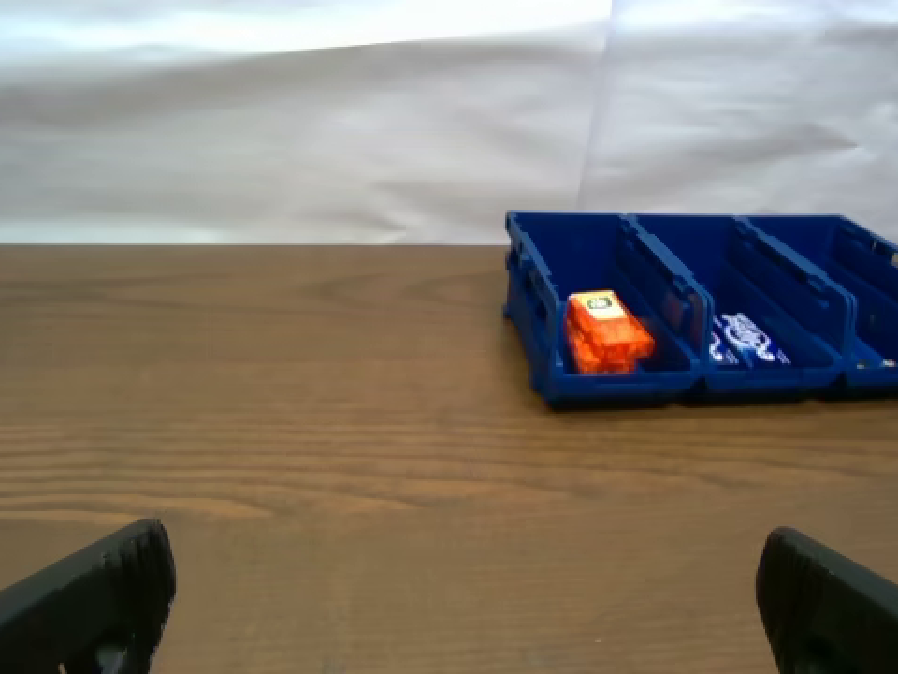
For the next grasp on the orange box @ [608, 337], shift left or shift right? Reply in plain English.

Right for the orange box @ [608, 337].

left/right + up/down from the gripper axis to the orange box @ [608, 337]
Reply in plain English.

It's 8.3 cm right and 10.3 cm down.

